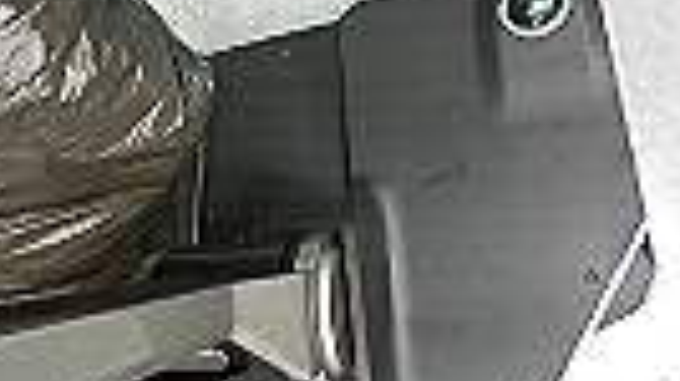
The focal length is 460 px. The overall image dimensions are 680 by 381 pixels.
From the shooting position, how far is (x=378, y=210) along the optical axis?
416mm

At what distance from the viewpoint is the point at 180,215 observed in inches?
19.92

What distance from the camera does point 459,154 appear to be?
16.21 inches

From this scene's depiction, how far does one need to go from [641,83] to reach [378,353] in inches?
20.50

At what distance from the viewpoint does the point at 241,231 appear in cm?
50.0

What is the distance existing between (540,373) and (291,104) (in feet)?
1.139

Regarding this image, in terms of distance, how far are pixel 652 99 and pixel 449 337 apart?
1.524 ft

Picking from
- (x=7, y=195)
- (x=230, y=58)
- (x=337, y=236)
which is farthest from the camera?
(x=230, y=58)

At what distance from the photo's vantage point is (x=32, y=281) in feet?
0.898

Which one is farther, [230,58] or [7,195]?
[230,58]

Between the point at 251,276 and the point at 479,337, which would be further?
the point at 479,337

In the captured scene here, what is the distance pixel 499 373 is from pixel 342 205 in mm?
200

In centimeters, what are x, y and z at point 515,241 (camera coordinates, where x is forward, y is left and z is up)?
(38.9, -14.4, -4.2)

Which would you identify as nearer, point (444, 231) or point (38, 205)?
point (38, 205)

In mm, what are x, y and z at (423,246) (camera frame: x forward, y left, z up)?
(405, -72, -49)

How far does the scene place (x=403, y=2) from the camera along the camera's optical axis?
0.449 metres

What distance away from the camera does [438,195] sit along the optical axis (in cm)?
41.0

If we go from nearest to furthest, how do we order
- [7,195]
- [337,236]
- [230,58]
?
[7,195] → [337,236] → [230,58]

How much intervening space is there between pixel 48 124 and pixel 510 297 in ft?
1.156

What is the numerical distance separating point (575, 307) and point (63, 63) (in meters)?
0.392

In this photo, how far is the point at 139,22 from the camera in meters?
0.296

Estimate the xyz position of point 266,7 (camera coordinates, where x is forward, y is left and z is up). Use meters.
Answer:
(0.776, 0.125, 0.310)

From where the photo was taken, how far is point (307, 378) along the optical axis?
31.5 cm
